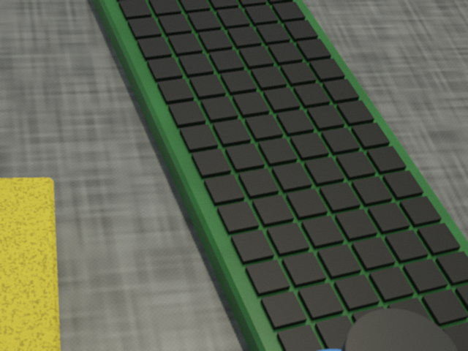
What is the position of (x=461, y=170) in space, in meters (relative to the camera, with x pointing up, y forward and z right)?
(0.003, 0.521, 0.130)

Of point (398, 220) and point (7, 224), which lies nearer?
point (7, 224)

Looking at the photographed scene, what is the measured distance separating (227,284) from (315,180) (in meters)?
0.081

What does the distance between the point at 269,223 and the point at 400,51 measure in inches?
7.79

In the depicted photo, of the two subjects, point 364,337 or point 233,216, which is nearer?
point 364,337

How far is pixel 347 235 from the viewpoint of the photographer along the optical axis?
1.477 feet

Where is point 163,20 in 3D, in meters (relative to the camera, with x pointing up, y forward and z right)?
(0.093, 0.547, -0.042)

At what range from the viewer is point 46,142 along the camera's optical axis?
485mm

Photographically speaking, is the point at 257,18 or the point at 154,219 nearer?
the point at 154,219

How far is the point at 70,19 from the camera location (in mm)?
561

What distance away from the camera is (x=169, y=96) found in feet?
1.641

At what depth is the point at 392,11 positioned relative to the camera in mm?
620

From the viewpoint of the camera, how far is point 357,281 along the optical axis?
16.95 inches

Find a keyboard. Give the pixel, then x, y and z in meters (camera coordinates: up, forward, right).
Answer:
[288, 171], at (0.002, 0.474, 0.028)

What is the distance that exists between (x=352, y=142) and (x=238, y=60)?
8.6cm

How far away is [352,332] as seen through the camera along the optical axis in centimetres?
23.1

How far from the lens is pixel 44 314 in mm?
381

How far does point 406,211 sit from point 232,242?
0.095 metres
